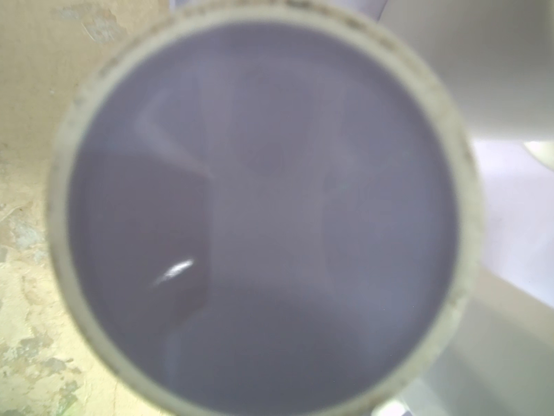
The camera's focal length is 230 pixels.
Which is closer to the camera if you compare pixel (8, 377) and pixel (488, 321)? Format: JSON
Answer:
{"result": "pixel (488, 321)"}
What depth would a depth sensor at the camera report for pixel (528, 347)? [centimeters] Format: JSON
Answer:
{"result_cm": 9.2}
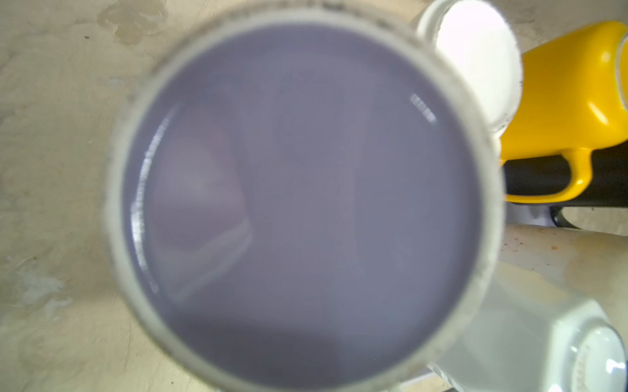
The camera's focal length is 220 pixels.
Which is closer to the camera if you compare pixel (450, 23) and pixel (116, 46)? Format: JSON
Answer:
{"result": "pixel (450, 23)"}
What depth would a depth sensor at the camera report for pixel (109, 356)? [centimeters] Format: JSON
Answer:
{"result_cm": 13.4}
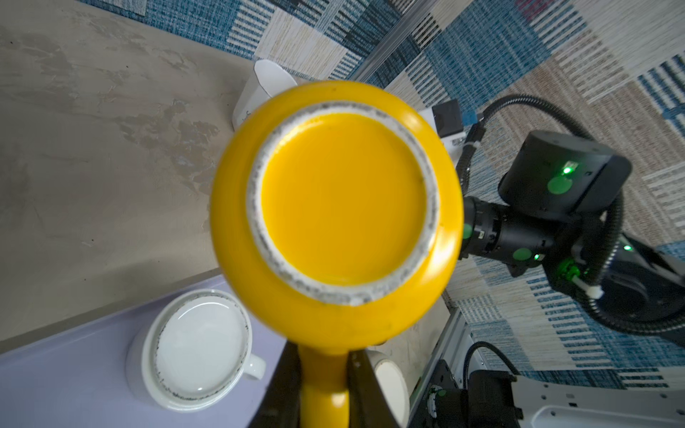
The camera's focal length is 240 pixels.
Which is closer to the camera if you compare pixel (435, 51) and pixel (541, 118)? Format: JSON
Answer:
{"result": "pixel (541, 118)"}
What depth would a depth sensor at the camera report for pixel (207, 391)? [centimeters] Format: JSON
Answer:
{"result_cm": 18.2}
